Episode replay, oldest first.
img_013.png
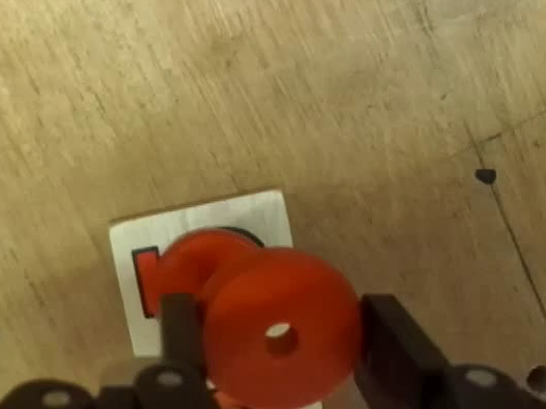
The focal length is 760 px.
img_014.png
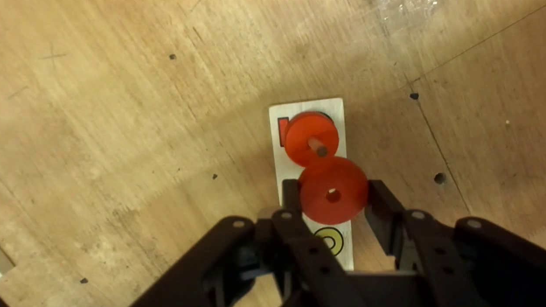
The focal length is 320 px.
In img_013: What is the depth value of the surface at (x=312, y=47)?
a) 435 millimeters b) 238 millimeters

b) 238 millimeters

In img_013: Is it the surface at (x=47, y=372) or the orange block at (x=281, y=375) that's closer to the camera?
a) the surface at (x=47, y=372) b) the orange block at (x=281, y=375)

b) the orange block at (x=281, y=375)

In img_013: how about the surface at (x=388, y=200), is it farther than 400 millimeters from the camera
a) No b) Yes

a) No

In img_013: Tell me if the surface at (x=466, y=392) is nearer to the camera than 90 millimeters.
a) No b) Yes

a) No

